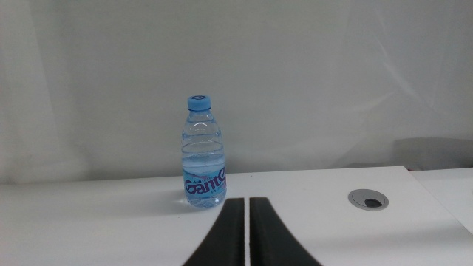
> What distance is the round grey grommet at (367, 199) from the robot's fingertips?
44.4 centimetres in a straight line.
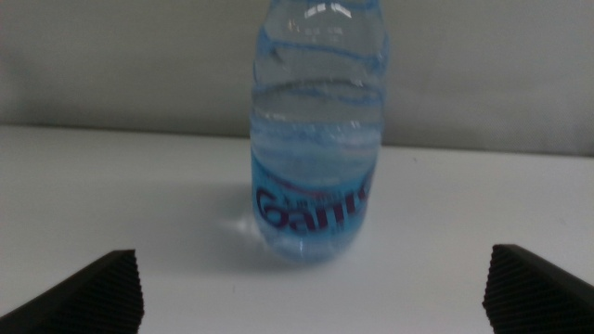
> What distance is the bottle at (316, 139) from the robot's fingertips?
7.6 centimetres in a straight line.
